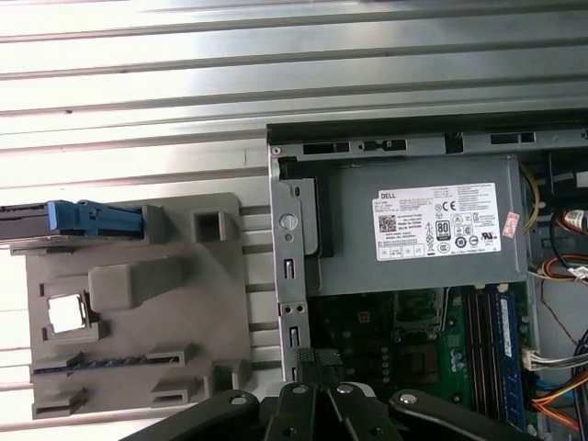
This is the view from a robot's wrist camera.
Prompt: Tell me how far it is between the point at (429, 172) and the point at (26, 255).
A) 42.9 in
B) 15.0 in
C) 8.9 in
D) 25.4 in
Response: B

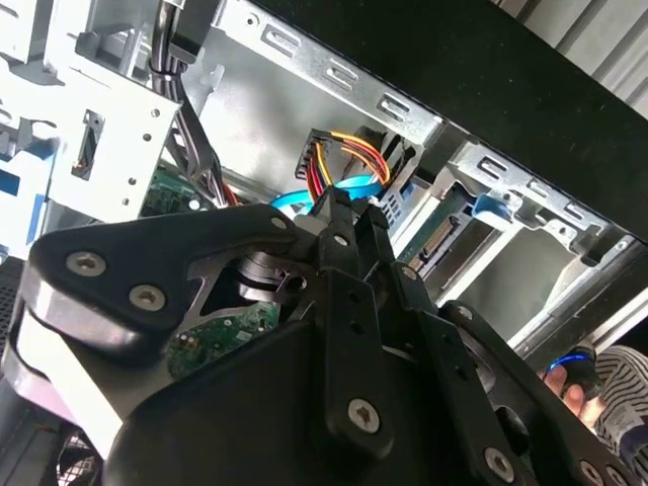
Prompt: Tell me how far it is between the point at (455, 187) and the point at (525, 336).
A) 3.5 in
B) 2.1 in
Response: A

